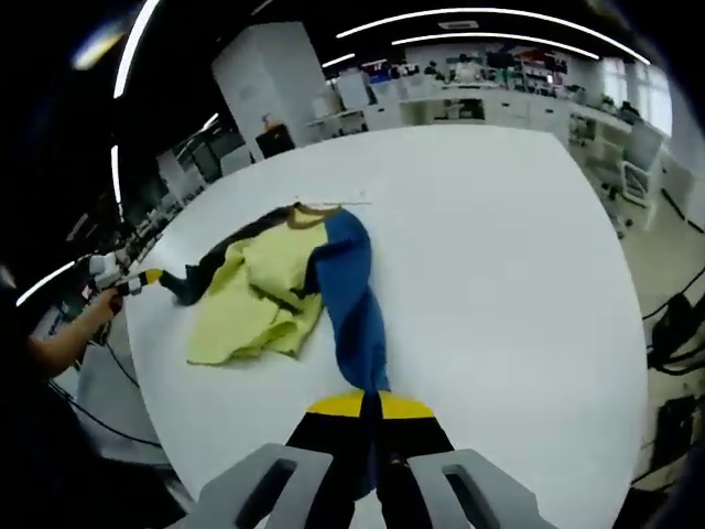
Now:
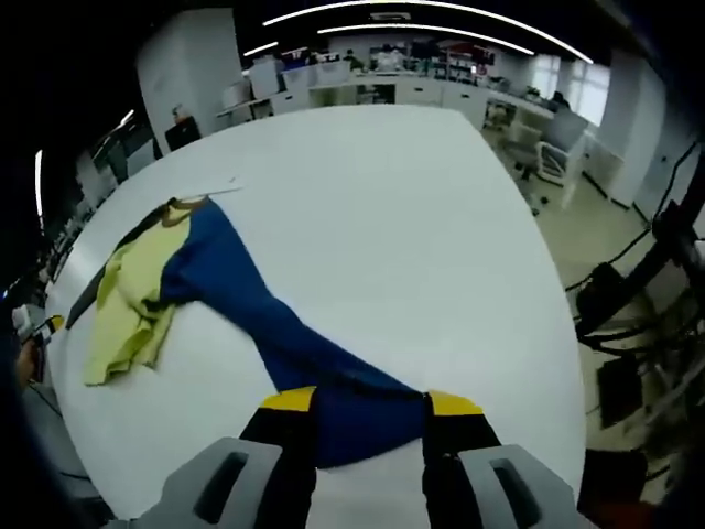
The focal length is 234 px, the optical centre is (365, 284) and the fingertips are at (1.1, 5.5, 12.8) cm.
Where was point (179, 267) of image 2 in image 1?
[317, 267]
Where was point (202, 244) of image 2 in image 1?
[340, 248]
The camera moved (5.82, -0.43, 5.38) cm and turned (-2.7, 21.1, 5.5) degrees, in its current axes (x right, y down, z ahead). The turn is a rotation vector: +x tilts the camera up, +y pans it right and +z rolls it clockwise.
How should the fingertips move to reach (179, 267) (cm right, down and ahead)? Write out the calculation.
Same point in image 1: (317, 267)
Lens distortion: too large to triangulate
Depth ≈ 20.6 cm
Right of the camera ≈ -21.4 cm
Down from the camera ≈ -2.0 cm
Offset = (right, down, depth) - fingertips = (-21.4, -2.0, 20.6) - (1.1, 5.5, 12.8) = (-22.5, -7.5, 7.8) cm
Between the fingers? no
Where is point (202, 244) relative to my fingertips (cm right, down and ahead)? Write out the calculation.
Same point in image 1: (340, 248)
Lens distortion: too large to triangulate
Depth ≈ 23.4 cm
Right of the camera ≈ -20.1 cm
Down from the camera ≈ -5.0 cm
Offset = (right, down, depth) - fingertips = (-20.1, -5.0, 23.4) - (1.1, 5.5, 12.8) = (-21.2, -10.5, 10.6) cm
Between the fingers? no
